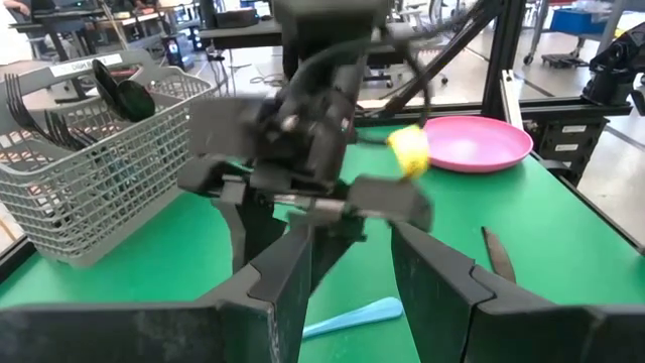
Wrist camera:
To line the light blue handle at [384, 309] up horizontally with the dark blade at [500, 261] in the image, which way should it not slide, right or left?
left
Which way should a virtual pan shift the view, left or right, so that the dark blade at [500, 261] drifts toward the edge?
left
